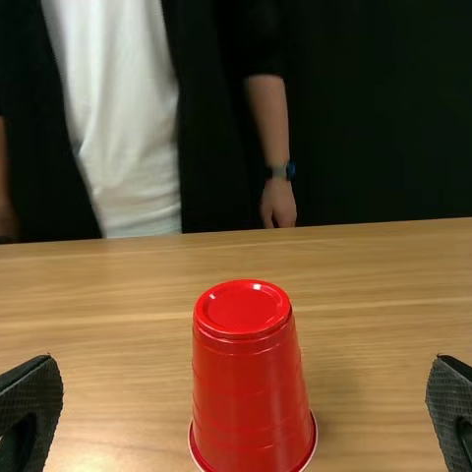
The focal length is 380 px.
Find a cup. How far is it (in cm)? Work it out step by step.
Position in the image: (254, 423)
Opposite edges: (194, 376), (302, 376)
Apparent span = 302 − 194 = 108 px
Real span ≈ 6.9 cm
Distance from the camera = focal length × real span / apparent span = 380 × 6.9 / 108 = 24.3 cm
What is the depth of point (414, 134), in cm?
81.8
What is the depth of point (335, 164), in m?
0.832
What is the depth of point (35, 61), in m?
0.585
